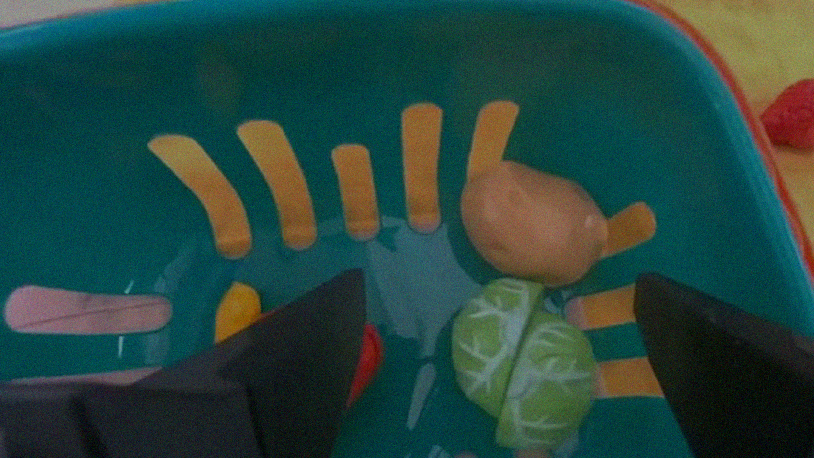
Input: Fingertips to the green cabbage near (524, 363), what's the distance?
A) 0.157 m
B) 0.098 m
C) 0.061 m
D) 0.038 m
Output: C) 0.061 m
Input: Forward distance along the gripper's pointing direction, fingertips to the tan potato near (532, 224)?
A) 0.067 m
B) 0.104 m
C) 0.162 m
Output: A) 0.067 m
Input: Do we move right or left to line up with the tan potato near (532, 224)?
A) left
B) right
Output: B) right
